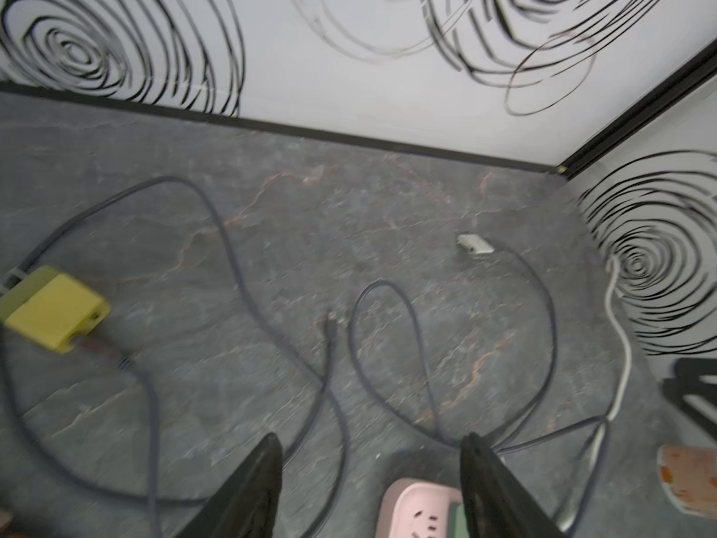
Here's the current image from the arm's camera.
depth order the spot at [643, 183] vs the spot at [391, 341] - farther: The spot at [643, 183].
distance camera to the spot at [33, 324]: 213 millimeters.
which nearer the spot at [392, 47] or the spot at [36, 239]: The spot at [36, 239].
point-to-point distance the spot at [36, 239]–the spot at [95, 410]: 140 millimeters.
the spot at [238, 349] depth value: 270 millimeters.
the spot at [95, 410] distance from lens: 225 millimeters.
